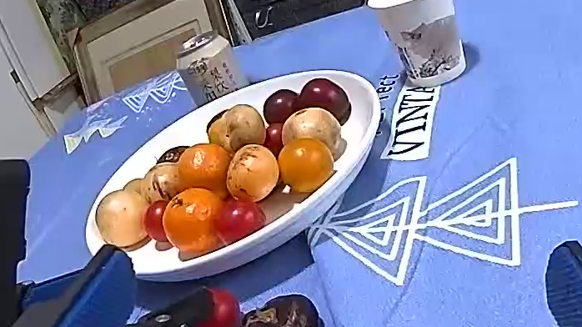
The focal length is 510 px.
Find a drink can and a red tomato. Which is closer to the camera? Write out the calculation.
Drink can: pixel (207, 63), depth ≈ 52.6 cm
Red tomato: pixel (239, 218), depth ≈ 31.0 cm
Depths: 31.0 < 52.6
Closer: red tomato
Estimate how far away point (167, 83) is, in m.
0.750
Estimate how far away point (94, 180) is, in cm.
54.7
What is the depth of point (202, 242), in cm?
32.1
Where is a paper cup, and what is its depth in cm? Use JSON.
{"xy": [415, 11], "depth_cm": 40.2}
